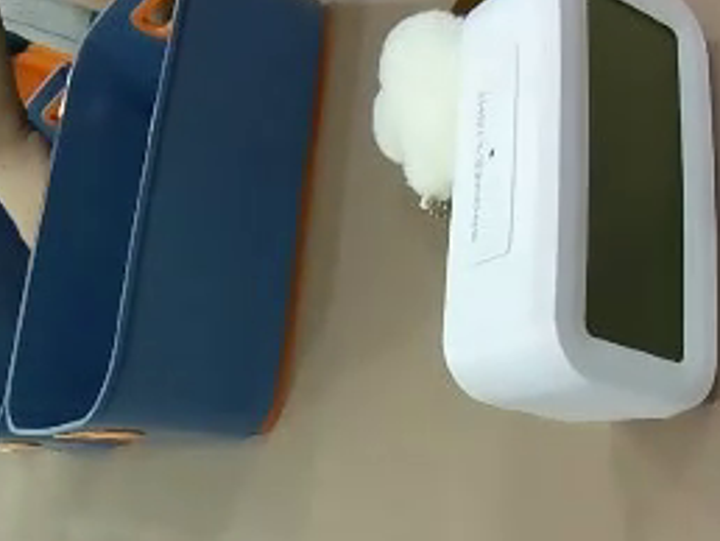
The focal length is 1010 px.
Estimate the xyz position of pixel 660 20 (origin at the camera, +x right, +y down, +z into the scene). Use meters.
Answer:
(0.097, -0.079, 0.307)

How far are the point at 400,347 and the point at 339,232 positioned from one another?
0.093 metres

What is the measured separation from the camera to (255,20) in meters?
0.537

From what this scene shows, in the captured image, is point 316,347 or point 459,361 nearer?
point 459,361

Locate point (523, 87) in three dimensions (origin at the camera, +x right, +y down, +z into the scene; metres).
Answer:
(0.047, -0.052, 0.285)

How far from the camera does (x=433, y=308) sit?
1.395 ft

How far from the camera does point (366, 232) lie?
0.486 meters

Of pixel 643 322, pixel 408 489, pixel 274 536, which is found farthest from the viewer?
pixel 274 536

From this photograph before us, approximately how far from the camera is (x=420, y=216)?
450mm

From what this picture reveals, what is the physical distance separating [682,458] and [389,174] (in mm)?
228

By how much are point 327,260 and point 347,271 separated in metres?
0.020

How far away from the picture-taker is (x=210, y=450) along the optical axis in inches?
22.67

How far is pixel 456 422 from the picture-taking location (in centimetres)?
39.6

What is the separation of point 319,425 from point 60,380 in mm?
223

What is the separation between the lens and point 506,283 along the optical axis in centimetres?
27.1

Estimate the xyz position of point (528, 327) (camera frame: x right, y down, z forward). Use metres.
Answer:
(0.044, 0.014, 0.259)

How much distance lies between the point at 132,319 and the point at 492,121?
0.760 feet

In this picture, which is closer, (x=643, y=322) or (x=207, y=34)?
(x=643, y=322)

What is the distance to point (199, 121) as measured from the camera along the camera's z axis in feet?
1.640

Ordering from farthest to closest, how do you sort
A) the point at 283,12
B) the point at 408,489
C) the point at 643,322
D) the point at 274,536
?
the point at 283,12 > the point at 274,536 > the point at 408,489 > the point at 643,322

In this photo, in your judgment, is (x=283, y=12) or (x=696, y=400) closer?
(x=696, y=400)

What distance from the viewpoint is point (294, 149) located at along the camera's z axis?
0.543m

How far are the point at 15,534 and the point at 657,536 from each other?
75.3 centimetres
